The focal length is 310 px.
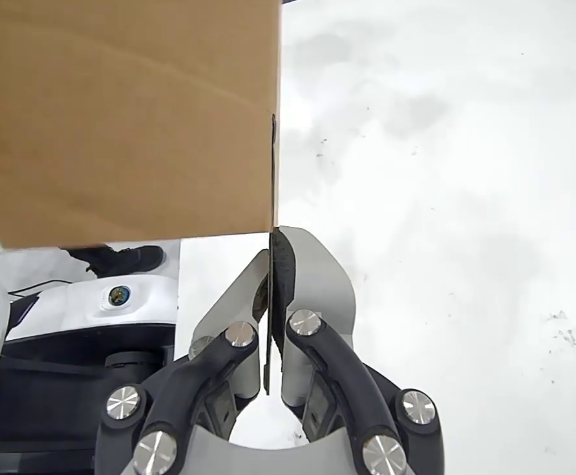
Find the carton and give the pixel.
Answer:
(108, 72)

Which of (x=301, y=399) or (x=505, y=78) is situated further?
(x=505, y=78)

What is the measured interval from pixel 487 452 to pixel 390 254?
14.4 centimetres

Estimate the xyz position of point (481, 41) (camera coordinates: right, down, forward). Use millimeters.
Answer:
(239, -243, 377)

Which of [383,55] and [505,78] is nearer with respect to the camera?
[505,78]

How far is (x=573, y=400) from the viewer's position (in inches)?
7.10

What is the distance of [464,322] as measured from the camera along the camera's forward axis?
218 mm

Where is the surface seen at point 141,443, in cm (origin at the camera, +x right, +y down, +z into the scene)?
(-2.8, 3.9, 5.6)

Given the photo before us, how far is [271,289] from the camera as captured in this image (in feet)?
0.354

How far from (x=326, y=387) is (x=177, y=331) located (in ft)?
0.712

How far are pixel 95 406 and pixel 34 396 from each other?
0.308 ft

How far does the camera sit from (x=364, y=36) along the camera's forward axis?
43.1 centimetres

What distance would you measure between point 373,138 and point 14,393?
64.3 cm

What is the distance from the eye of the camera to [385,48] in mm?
407

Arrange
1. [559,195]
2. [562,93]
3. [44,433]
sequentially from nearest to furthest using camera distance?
[559,195] < [562,93] < [44,433]

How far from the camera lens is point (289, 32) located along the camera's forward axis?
0.476 meters

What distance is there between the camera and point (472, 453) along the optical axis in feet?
0.583

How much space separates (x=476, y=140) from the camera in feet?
0.982
